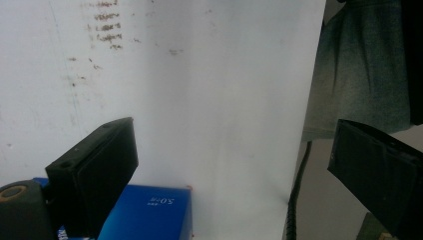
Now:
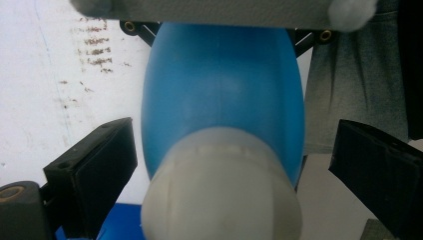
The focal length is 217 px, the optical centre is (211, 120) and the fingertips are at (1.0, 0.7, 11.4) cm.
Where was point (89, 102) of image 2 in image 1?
[97, 80]
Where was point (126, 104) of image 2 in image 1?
[135, 82]
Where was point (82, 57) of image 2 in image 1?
[91, 33]
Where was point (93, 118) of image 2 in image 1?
[101, 96]
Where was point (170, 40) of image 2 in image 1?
out of view
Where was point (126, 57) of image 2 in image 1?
[136, 33]
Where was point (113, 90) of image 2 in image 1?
[122, 67]
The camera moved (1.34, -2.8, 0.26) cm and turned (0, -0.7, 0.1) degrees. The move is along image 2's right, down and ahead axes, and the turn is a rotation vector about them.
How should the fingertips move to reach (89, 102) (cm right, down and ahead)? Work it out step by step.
In image 1: (97, 80)
Lens distortion: small
Corrected for the turn = (97, 80) rotated by (0, 0.7, -0.1) degrees = (100, 80)
Parallax in y = 80 − 102 = -22 px
Pixels from centre = 80 − 120 = -40 px
Depth = (focal length × move down − pixels from centre × move ahead) / parallax = (217 × (-2.8) − (-40) × 0.26) / (-22) = (-607.6 − (-10.4)) / (-22) = -597.2 / (-22) = 27.1 cm
Right of the camera ≈ -15.4 cm
Down from the camera ≈ -2.2 cm
From the fingertips = (right, down, depth) − fingertips = (-15.4, -2.2, 27.1) − (1.0, 0.7, 11.4) = (-16.4, -2.9, 15.7) cm
Between the fingers? no
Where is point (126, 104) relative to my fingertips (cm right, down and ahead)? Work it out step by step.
In image 1: (135, 82)
Lens distortion: small
Corrected for the turn = (135, 82) rotated by (0, 0.7, -0.1) degrees = (138, 82)
Parallax in y = 82 − 104 = -22 px
Pixels from centre = 82 − 120 = -38 px
Depth = (focal length × move down − pixels from centre × move ahead) / parallax = (217 × (-2.8) − (-38) × 0.26) / (-22) = (-607.6 − (-9.88)) / (-22) = -597.72 / (-22) = 27.2 cm
Right of the camera = (x − centre x) × depth / focal length = (126 − 211) × 27.2 / 217 = -10.7 cm
Down from the camera = (y − centre y) × depth / focal length = (104 − 120) × 27.2 / 217 = -2.0 cm
From the fingertips = (right, down, depth) − fingertips = (-10.7, -2.0, 27.2) − (1.0, 0.7, 11.4) = (-11.7, -2.7, 15.8) cm
Between the fingers? no
